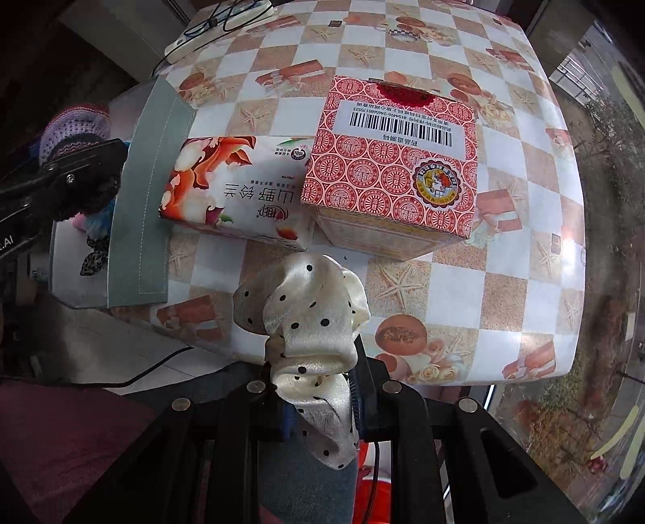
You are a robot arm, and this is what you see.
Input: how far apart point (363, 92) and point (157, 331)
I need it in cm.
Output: Just about 33.8 cm.
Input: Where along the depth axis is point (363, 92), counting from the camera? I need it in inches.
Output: 3.9 in from the camera.
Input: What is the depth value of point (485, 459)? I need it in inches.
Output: It's roughly 1.6 in from the lens.
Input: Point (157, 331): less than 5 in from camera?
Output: no
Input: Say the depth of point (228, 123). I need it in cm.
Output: Approximately 26.7 cm.
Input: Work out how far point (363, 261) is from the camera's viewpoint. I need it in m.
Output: Somewhere near 0.246 m.
